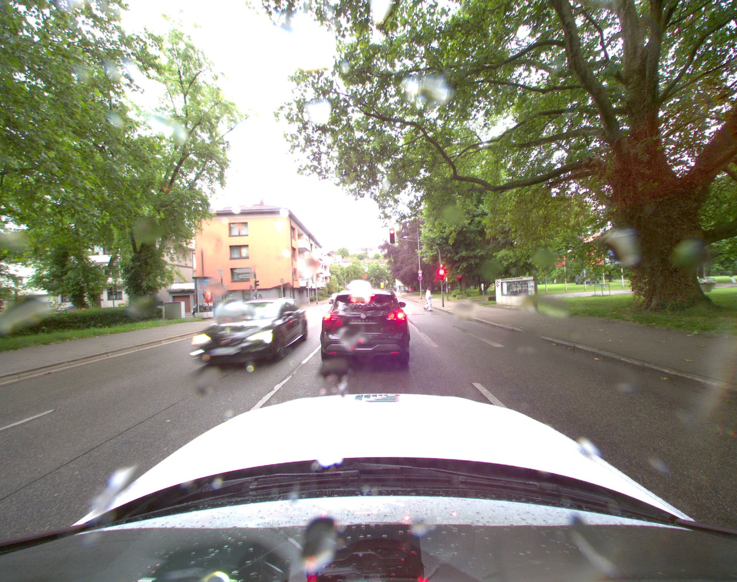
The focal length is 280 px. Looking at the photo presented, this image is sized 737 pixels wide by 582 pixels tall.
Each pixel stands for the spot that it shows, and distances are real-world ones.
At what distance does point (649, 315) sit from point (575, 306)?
522cm

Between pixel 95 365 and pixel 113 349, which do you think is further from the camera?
pixel 113 349

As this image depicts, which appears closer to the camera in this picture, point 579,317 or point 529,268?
point 579,317

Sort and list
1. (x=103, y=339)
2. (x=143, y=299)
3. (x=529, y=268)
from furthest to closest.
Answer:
(x=529, y=268) → (x=143, y=299) → (x=103, y=339)

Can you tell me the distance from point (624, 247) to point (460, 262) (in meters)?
24.0

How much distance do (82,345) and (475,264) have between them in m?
32.6

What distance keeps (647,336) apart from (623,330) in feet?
3.26

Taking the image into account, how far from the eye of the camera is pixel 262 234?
33.8 meters

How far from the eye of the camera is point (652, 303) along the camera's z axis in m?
9.73

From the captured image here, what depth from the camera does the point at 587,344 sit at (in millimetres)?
6701

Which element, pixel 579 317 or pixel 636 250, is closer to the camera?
pixel 636 250

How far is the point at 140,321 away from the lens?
1687 cm

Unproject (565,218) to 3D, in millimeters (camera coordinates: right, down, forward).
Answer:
(13141, -4817, 18870)

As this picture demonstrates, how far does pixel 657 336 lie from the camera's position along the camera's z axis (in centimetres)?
682

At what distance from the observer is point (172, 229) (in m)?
14.7

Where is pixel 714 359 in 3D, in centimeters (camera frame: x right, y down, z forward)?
(603, 123, 488)

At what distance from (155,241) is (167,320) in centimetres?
514

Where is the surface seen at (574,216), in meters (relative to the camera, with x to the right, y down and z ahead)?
(15.19, -5.45, 20.86)

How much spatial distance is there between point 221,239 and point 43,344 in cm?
2648

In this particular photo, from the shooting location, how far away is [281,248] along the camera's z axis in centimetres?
3392

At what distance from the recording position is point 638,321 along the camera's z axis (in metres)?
8.49

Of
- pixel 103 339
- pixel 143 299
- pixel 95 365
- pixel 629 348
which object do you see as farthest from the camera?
pixel 143 299

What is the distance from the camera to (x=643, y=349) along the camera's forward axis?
587 cm
